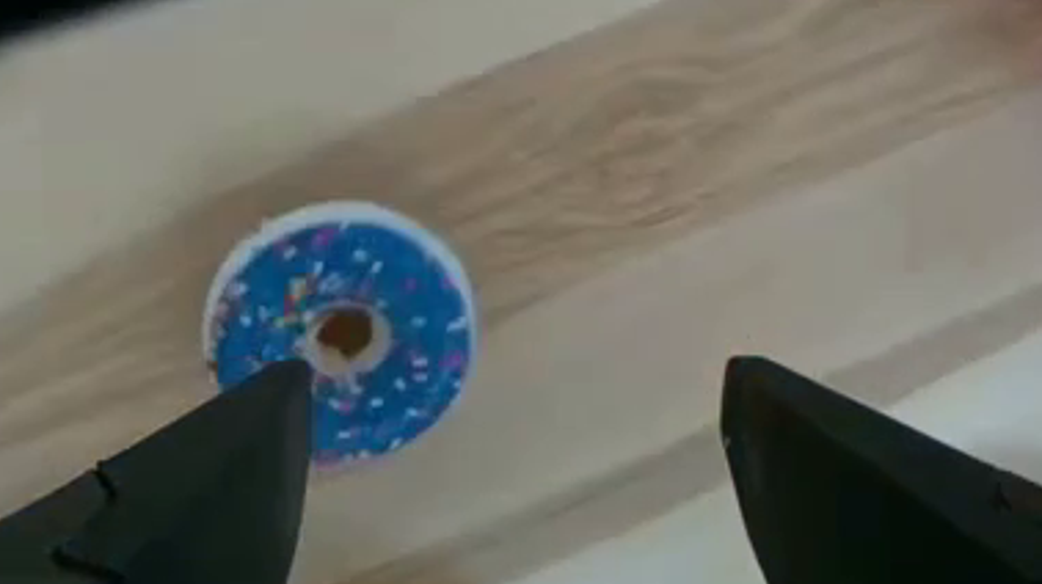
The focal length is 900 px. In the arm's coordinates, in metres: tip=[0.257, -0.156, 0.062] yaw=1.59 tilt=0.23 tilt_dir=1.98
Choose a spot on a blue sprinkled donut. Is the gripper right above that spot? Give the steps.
Blue sprinkled donut: at (343, 282)
Going straight down, the gripper lands at: (436, 272)
Offset right in the image ≈ -0.017 m
Offset up in the image ≈ -0.002 m
Image right, in the arm's axes = (cos(yaw), sin(yaw)) = (cos(1.59), sin(1.59)) = (-0.019, 1.000)
Image up, in the arm's axes = (-sin(yaw), cos(yaw)) = (-1.000, -0.019)
Move = offset right × image right + offset up × image up = -0.017 × (-0.019, 1.000) + (-0.002) × (-1.000, -0.019) = (0.002, -0.017) m
Target = tip + move = (0.257, -0.156) + (0.002, -0.017) = (0.259, -0.173) m
Distance to move = √(0.002² + (-0.017)²) = 0.017 m
Lined up (within 0.02 m)? 0.017 < 0.02, so yes
